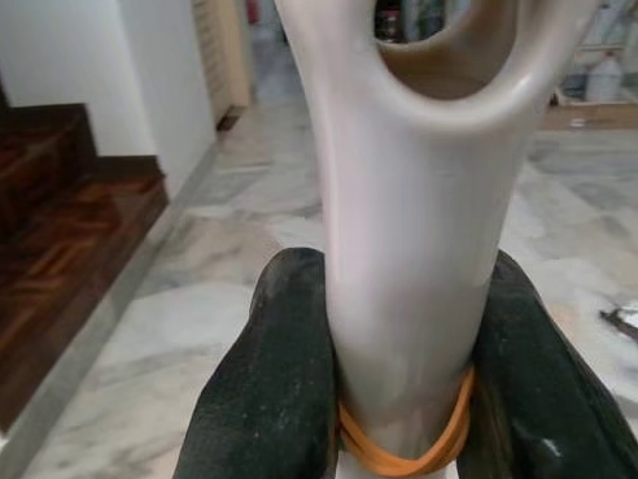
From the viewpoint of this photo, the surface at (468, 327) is 6.5 cm away.
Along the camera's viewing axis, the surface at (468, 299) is 6.2 cm out.
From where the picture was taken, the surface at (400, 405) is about 6.8 cm away.
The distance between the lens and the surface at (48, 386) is 105.5 cm.
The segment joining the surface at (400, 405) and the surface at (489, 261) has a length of 2.2 cm.
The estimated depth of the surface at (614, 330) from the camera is 115.8 cm.
